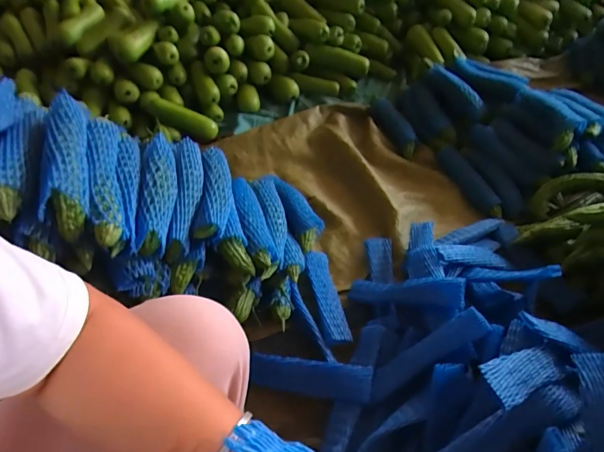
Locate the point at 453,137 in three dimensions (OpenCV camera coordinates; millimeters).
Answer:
(424, -249, 1067)

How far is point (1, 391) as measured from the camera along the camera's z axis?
0.243 metres

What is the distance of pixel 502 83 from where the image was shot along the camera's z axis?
105.2cm

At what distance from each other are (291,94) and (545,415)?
1054mm

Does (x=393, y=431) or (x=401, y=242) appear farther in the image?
(x=401, y=242)

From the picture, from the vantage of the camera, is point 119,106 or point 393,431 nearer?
point 393,431

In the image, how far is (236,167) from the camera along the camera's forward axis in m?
1.062

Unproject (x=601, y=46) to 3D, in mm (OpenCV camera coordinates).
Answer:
(989, -596, 1265)

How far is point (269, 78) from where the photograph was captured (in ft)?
3.915

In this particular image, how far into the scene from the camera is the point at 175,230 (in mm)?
583

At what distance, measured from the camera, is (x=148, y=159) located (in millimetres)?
628

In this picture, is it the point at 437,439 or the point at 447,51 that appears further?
the point at 447,51

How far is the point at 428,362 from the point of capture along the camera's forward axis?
0.599m

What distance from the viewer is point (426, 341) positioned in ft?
2.041

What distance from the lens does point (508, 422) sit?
0.512 metres

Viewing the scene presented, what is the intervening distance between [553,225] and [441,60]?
689 millimetres

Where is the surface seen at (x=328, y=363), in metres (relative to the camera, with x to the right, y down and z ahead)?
(0.045, 0.235, 0.649)

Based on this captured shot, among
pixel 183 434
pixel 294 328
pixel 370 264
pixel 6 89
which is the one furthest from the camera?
pixel 370 264

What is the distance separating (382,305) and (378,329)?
0.208 ft

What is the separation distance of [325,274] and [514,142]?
636mm

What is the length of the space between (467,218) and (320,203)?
35.9cm

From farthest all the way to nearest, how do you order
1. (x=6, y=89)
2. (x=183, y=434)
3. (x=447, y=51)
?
(x=447, y=51) → (x=6, y=89) → (x=183, y=434)

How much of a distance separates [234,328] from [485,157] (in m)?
0.938
